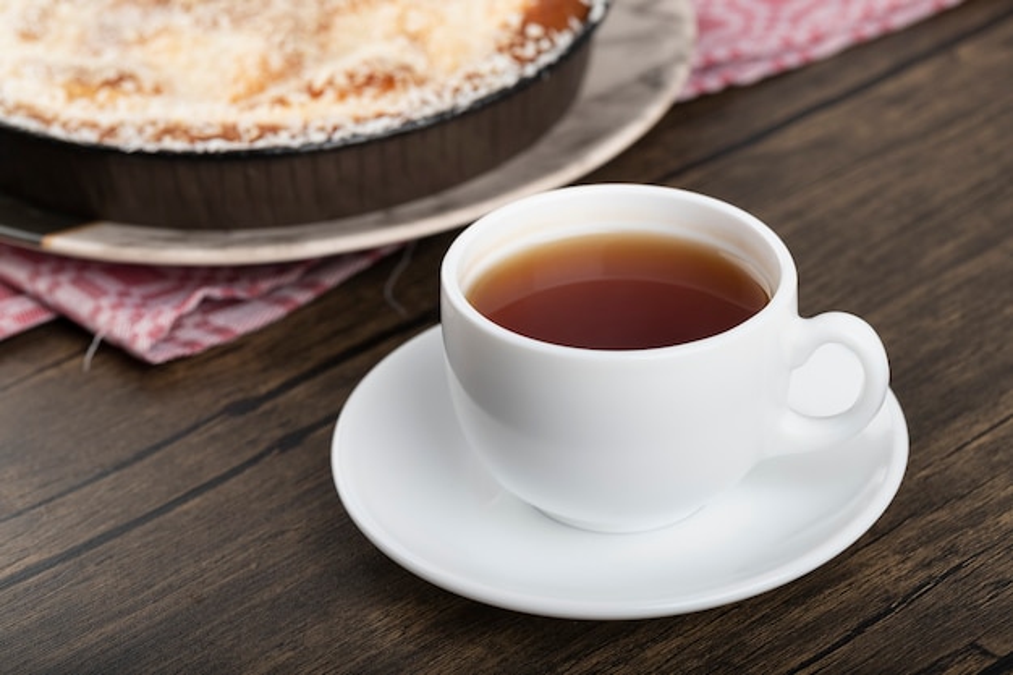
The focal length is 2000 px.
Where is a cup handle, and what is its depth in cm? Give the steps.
Position in the image: (866, 397)
Endpoints: (814, 449), (855, 316)
Apparent size = sqrt((855 - 814)^2 + (449 - 316)^2) = 139 px
Actual size ≈ 3.6 cm
Depth = focal length * actual size / apparent size = 2000 * 3.6 / 139 = 51.8 cm
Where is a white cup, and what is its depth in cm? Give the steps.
Position in the image: (638, 395)
Endpoints: (447, 363), (887, 382)
Apparent size = sqrt((887 - 447)^2 + (382 - 363)^2) = 440 px
Actual size ≈ 11.1 cm
Depth = focal length * actual size / apparent size = 2000 * 11.1 / 440 = 50.5 cm
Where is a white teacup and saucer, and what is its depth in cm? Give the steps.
Position in the image: (623, 536)
Endpoints: (332, 463), (905, 424)
Apparent size = sqrt((905 - 332)^2 + (463 - 424)^2) = 574 px
Actual size ≈ 14.9 cm
Depth = focal length * actual size / apparent size = 2000 * 14.9 / 574 = 51.9 cm
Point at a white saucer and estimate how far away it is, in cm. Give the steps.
Position in the image: (580, 565)
Endpoints: (337, 488), (871, 522)
Apparent size = sqrt((871 - 337)^2 + (522 - 488)^2) = 535 px
Actual size ≈ 13.9 cm
Depth = focal length * actual size / apparent size = 2000 * 13.9 / 535 = 52.0 cm
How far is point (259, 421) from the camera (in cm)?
61.5
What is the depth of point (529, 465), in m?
0.509
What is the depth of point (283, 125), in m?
0.662
